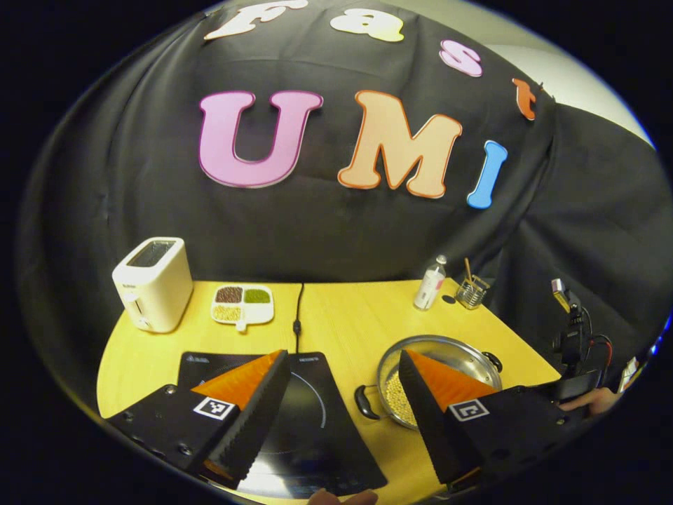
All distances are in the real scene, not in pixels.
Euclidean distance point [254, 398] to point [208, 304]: 50.6 cm.
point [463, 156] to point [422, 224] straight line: 28.3 cm.
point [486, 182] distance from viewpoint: 60.6 cm.
